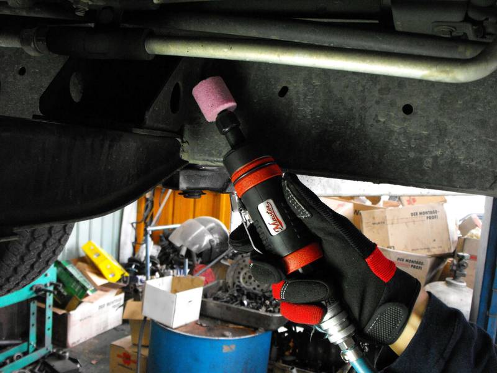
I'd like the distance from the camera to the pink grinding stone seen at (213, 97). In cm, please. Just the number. 59.8
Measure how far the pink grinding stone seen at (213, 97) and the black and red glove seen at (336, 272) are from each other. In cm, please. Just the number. 22.6
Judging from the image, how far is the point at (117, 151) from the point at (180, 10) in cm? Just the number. 15.7
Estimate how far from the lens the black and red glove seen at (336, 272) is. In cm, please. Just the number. 60.3
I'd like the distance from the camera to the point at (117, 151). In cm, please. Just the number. 57.5
